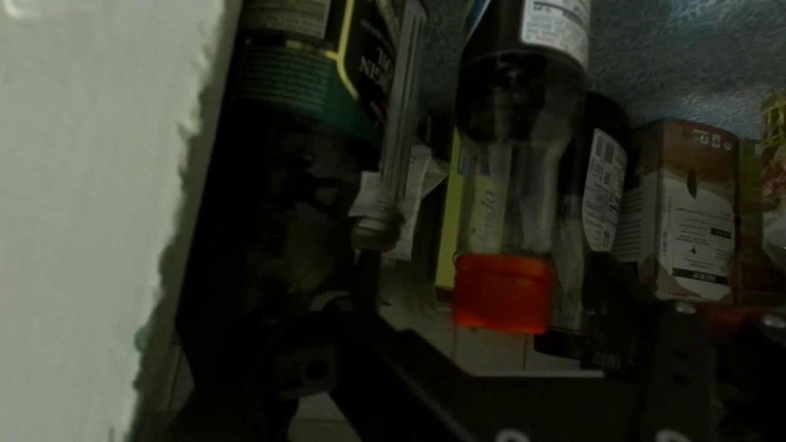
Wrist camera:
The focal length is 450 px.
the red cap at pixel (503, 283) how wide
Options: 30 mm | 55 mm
30 mm
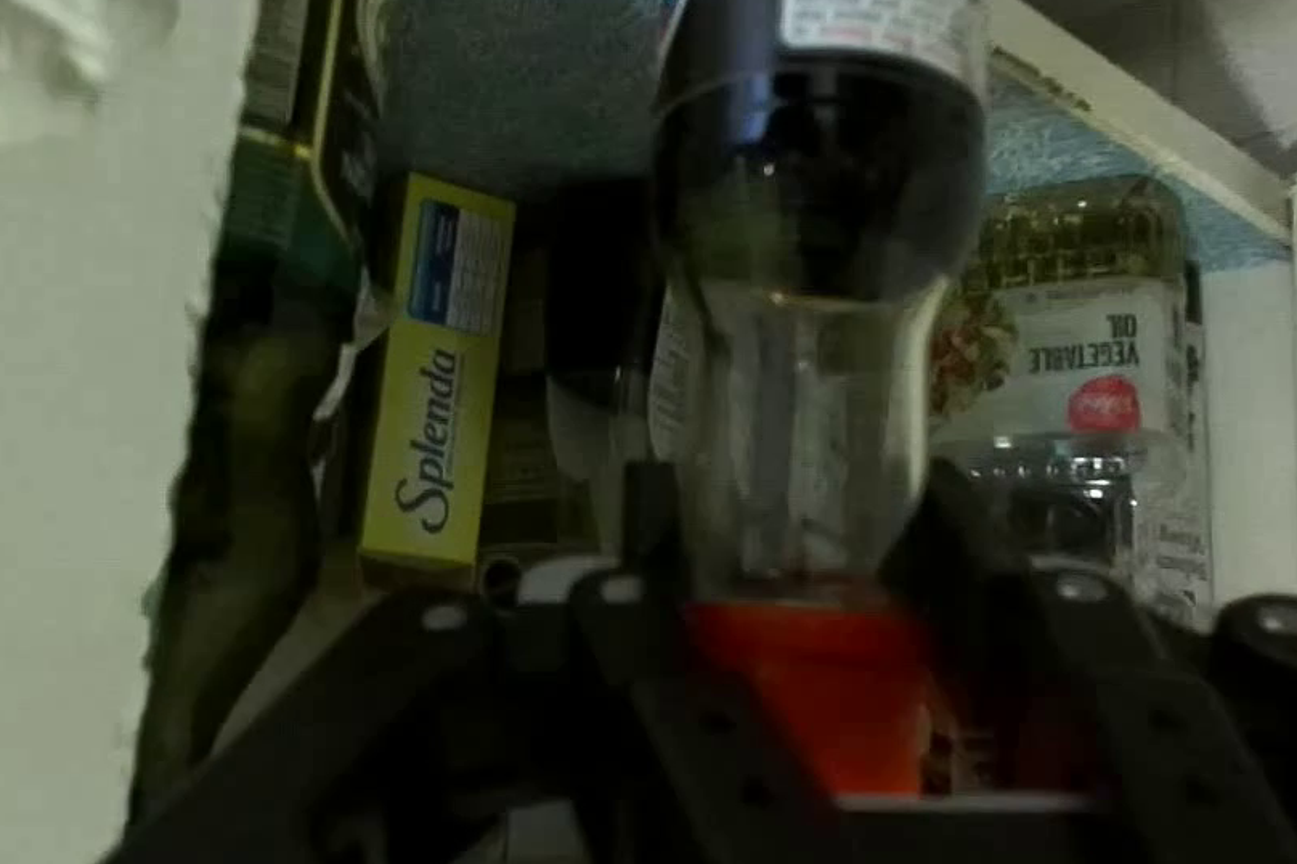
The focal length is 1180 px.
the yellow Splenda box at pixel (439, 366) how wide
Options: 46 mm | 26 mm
46 mm
